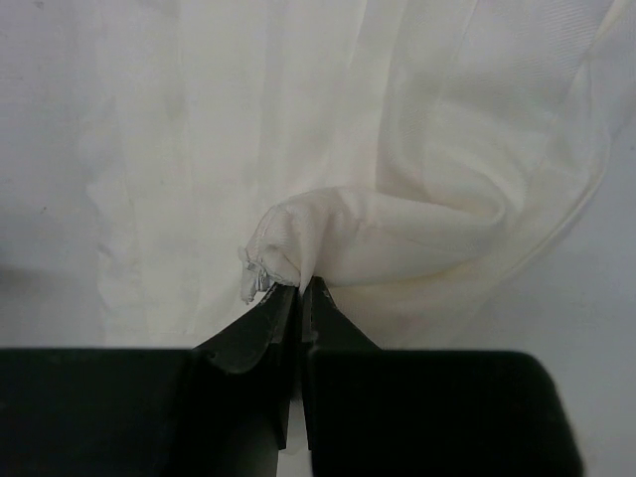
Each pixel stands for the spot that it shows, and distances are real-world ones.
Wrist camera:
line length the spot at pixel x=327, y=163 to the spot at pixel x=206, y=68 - 0.09 m
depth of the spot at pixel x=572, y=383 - 0.20 m
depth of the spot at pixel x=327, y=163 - 0.20 m
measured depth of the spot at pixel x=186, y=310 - 0.24 m
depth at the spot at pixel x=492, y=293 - 0.19 m
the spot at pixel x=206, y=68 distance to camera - 0.21 m
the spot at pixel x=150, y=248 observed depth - 0.24 m
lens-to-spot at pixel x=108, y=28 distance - 0.22 m
